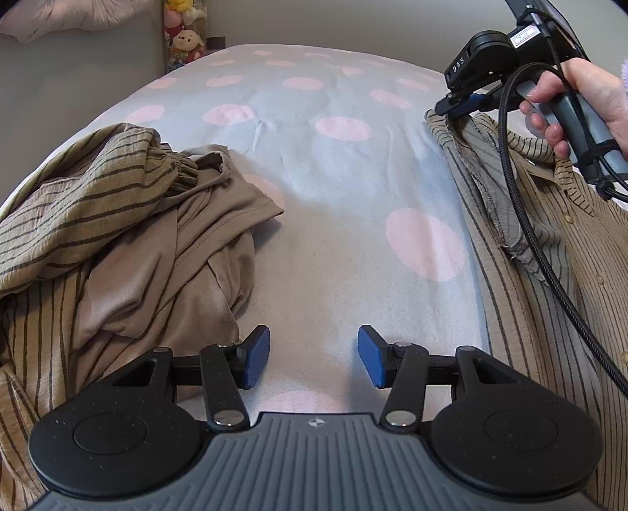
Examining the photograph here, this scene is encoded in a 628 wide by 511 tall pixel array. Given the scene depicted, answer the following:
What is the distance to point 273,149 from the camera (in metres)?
0.28

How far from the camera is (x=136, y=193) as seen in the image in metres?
0.14

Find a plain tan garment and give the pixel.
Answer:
(188, 267)

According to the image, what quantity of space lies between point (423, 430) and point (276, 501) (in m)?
0.04

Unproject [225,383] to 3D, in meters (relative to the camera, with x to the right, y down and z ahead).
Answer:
(-0.025, 0.034, 0.073)

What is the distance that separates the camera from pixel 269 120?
327mm

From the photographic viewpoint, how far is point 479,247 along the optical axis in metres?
0.21

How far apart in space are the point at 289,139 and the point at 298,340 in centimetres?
22.4

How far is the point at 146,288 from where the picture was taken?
0.423 feet

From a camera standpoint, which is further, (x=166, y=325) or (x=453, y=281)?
(x=453, y=281)

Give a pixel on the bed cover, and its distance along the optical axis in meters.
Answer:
(333, 185), 0.252 meters

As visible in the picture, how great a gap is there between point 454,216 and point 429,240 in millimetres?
49

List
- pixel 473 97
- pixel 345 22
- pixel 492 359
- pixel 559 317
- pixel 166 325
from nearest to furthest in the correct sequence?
pixel 492 359 < pixel 166 325 < pixel 559 317 < pixel 473 97 < pixel 345 22

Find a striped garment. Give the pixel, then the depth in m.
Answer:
[78, 204], 0.116 m

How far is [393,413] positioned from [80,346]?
0.476ft

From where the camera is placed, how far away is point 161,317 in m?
0.13

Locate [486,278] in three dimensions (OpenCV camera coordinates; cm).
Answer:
(12.6, 1.2, 19.1)

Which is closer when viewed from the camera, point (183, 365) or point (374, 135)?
point (183, 365)

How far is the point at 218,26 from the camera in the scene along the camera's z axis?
1.26 metres

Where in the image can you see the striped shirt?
(587,282)

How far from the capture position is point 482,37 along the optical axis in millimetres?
160

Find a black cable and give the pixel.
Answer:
(522,220)
